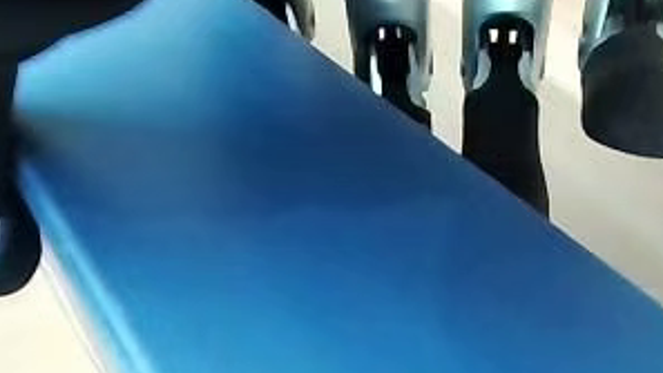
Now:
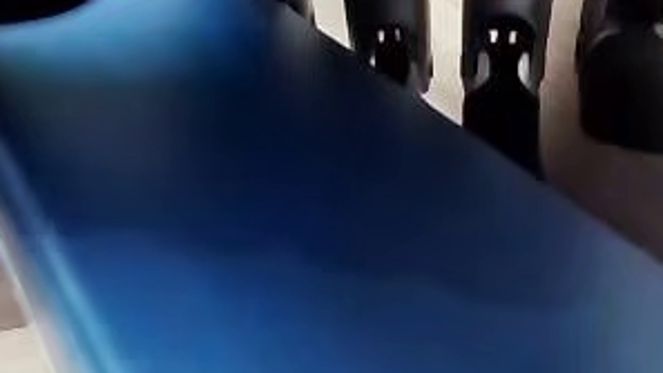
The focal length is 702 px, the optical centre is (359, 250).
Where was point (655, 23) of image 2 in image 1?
on the gripper
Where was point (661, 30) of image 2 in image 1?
on the gripper
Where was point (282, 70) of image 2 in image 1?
on the gripper
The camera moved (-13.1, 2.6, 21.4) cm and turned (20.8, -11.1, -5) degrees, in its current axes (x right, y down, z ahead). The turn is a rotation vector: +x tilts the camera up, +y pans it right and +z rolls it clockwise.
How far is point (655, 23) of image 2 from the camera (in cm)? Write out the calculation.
Same point in image 1: it moves with the camera, so can't triangulate
Depth by eye ~ 14.2 cm
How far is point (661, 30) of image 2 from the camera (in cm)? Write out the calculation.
Same point in image 1: it moves with the camera, so can't triangulate
Depth by eye ~ 14.3 cm
